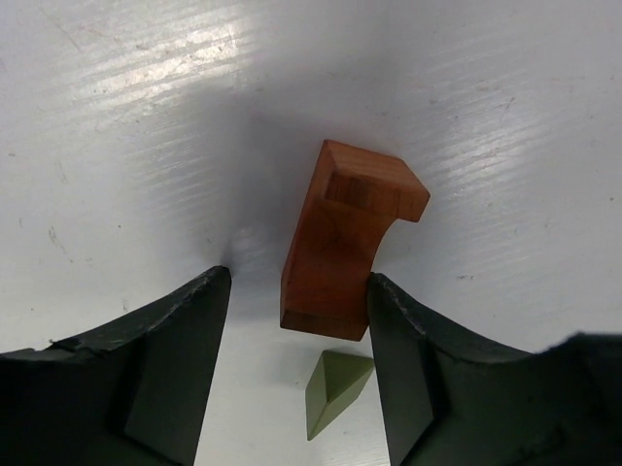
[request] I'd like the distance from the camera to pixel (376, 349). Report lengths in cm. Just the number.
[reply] 12.2
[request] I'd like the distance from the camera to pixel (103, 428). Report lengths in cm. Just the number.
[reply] 6.5
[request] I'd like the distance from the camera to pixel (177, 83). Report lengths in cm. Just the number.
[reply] 11.7
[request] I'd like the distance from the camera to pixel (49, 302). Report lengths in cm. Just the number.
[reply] 15.5
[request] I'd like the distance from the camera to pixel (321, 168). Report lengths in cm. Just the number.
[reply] 12.1
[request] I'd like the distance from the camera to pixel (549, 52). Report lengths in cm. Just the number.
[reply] 11.9
